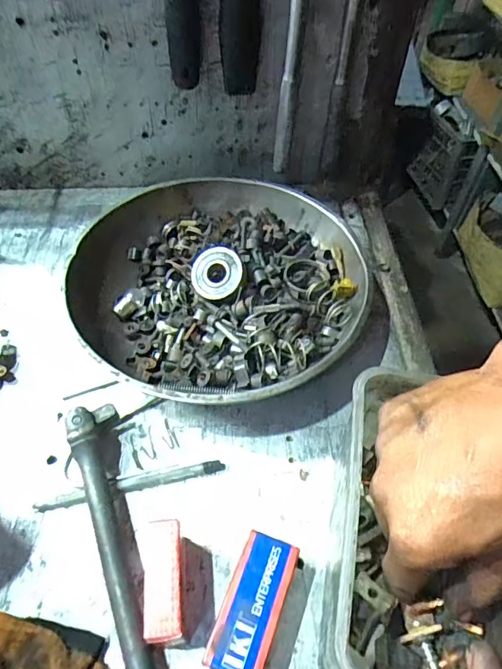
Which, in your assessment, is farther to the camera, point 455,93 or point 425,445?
point 455,93

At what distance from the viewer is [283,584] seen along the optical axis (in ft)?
0.927

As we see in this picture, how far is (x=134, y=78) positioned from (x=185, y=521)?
1.297ft

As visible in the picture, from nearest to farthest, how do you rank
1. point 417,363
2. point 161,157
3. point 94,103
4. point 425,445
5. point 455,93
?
1. point 425,445
2. point 417,363
3. point 94,103
4. point 161,157
5. point 455,93

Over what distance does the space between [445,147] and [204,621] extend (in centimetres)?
181.8

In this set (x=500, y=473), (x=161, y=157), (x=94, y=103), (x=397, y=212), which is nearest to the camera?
(x=500, y=473)

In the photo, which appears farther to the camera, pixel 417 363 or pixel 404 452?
pixel 417 363

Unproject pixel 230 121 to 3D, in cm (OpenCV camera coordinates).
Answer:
(-2.1, -21.8, 49.5)

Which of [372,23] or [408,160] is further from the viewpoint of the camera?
[408,160]

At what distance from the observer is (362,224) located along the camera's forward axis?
1.725ft

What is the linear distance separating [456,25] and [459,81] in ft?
1.263

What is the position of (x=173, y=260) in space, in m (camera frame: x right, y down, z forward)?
(-0.073, -0.070, 0.456)

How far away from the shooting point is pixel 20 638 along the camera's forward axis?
28.4cm

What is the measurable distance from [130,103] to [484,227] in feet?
4.153

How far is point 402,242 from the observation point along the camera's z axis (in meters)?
2.083

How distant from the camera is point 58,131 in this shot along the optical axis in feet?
1.630

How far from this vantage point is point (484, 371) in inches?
9.37

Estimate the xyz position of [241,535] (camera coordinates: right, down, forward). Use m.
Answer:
(-0.006, 0.136, 0.328)

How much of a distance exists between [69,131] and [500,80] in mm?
1624

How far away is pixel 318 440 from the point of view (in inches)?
14.60

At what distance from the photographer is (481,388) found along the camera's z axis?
0.756ft

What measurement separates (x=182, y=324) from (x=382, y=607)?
0.818 feet

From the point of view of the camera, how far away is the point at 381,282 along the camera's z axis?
1.555ft
